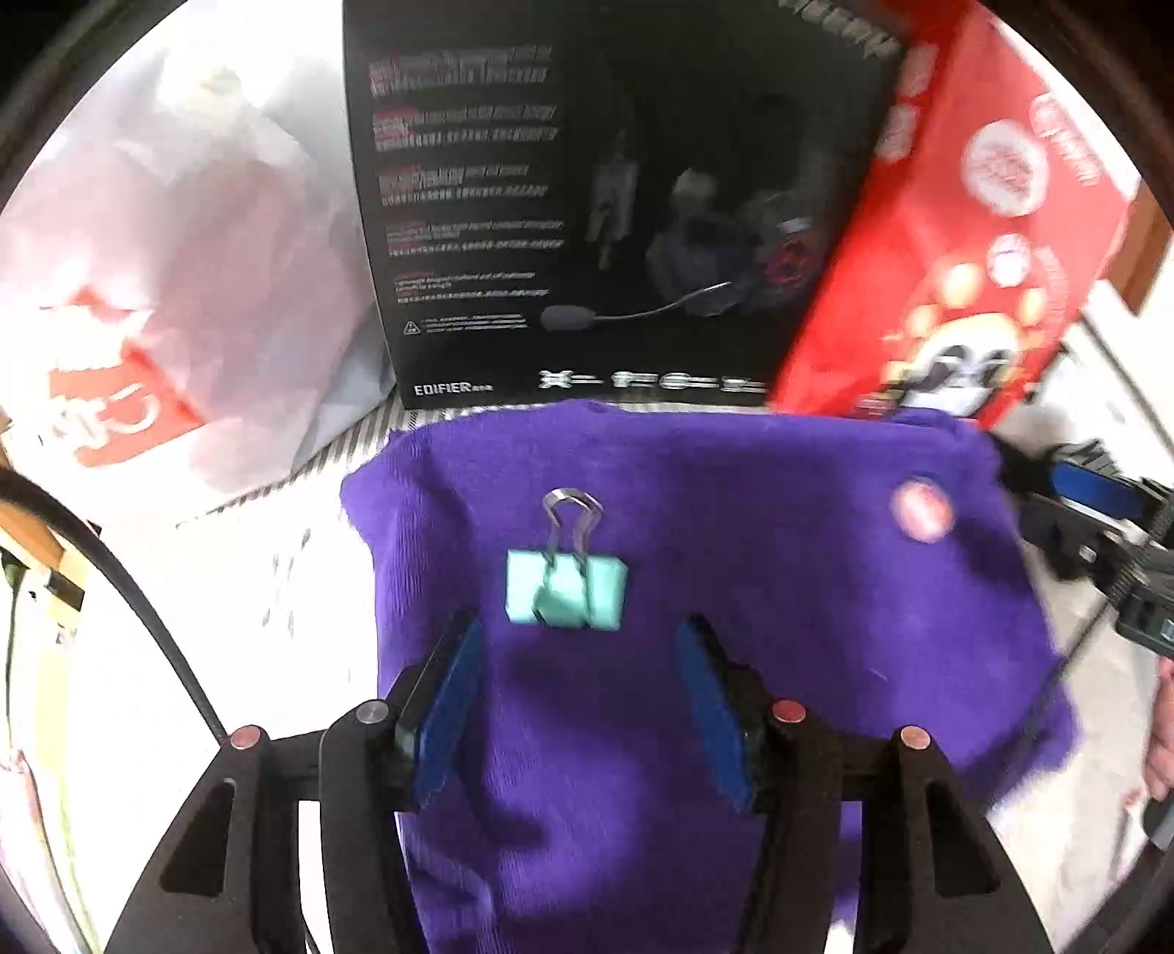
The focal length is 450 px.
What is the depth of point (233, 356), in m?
0.135
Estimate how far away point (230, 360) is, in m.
0.135
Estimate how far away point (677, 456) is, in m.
0.187
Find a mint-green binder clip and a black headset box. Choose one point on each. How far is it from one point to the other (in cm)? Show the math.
Mint-green binder clip: pixel (569, 591), depth ≈ 15.8 cm
Black headset box: pixel (605, 197), depth ≈ 13.9 cm
Offset in the image plane ≈ 14.6 cm
Depth offset = 15.8 - 13.9 = 1.9 cm
Total distance = sqrt(offset in the image plane^2 + depth offset^2) = sqrt(14.6^2 + 1.9^2) = 14.7 cm
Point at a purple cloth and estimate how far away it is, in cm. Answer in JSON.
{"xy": [580, 826], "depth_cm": 12.2}
